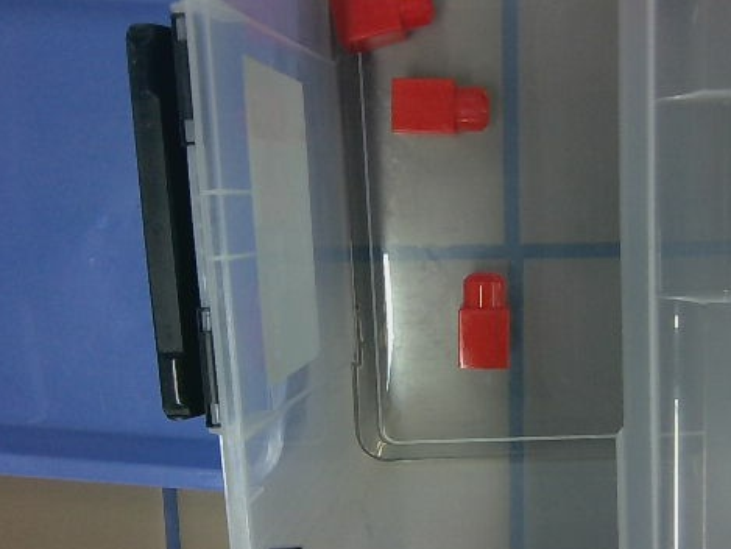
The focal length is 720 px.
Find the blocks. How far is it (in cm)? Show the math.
Pixel: (483, 320)
Edge pixels: (484, 273), (484, 368)
Size in the image = 368 - 273 = 95 px
Actual size ≈ 5.8 cm
Distance from the camera = focal length × actual size / size in the image = 720 × 5.8 / 95 = 44.0 cm
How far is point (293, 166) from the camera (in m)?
0.373
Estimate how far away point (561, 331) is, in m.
0.474
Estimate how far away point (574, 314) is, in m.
0.472
